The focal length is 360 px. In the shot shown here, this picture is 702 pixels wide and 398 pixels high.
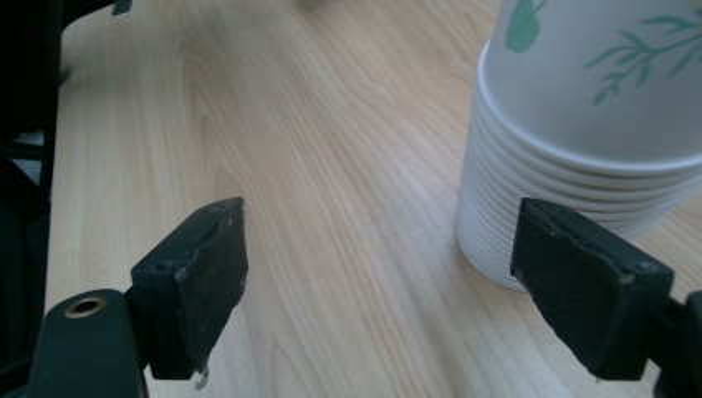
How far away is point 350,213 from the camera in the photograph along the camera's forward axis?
0.695 ft

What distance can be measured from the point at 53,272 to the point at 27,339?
0.137ft

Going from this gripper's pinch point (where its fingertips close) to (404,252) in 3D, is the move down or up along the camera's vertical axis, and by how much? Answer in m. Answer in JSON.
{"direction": "down", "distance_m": 0.022}

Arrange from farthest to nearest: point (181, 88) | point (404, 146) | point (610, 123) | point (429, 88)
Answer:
point (181, 88) → point (429, 88) → point (404, 146) → point (610, 123)

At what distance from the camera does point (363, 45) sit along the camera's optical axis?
0.959 ft

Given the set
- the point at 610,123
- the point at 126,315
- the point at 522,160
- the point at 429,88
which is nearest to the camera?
the point at 126,315

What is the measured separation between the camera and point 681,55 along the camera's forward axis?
0.219 feet

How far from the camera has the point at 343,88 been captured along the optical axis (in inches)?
10.62

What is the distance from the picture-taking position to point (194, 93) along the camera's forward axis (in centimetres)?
30.0

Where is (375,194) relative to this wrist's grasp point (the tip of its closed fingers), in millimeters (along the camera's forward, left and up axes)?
(103, -6, 9)

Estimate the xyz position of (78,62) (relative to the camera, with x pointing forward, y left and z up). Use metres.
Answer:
(0.363, 0.276, 0.139)

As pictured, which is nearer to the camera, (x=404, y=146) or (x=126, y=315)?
(x=126, y=315)

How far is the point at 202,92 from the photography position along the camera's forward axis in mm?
298

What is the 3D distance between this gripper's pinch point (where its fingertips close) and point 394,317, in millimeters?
83

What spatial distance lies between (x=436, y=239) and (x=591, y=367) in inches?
4.94

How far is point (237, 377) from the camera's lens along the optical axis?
0.175 meters

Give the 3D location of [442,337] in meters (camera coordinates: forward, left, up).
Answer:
(0.167, -0.043, -0.065)

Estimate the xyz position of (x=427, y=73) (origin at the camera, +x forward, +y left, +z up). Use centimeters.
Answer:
(26.2, -5.7, 9.1)

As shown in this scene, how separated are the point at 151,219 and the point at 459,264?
0.196 m

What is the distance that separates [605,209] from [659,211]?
22 millimetres

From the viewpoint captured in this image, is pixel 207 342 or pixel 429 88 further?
pixel 429 88

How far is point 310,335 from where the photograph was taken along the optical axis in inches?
7.05

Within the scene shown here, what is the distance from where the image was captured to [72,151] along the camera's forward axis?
0.291 meters

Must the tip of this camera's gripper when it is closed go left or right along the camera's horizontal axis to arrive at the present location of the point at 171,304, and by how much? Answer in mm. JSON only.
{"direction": "left", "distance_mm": 41}

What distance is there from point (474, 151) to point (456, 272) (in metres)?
0.077

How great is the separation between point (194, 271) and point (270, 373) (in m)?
0.126

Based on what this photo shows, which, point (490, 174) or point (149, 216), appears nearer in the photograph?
point (490, 174)
